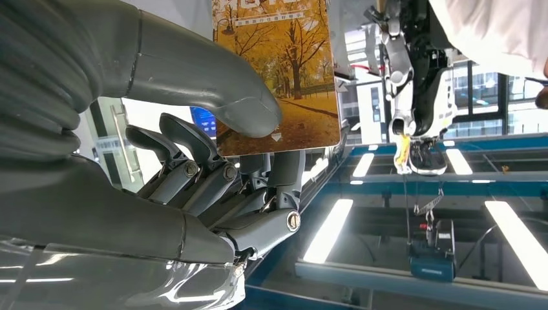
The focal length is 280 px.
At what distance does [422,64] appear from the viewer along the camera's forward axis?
1.67 metres

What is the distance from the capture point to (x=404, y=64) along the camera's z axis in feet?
5.20

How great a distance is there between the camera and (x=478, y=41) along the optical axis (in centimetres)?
54.8
